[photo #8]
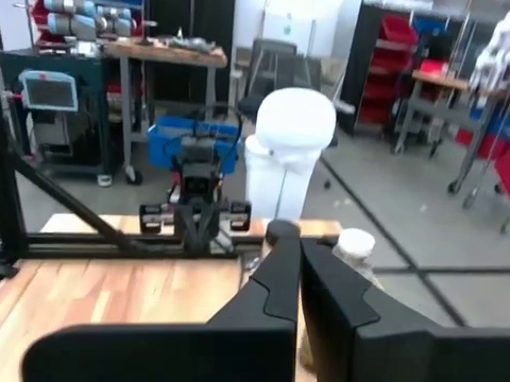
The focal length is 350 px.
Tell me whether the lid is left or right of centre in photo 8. Right.
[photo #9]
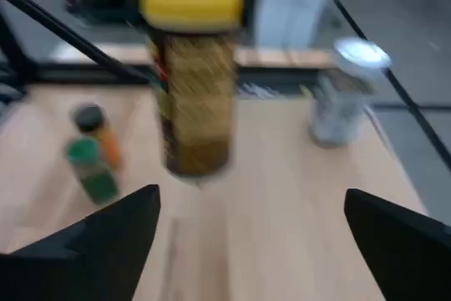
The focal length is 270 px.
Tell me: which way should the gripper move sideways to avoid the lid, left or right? Right.
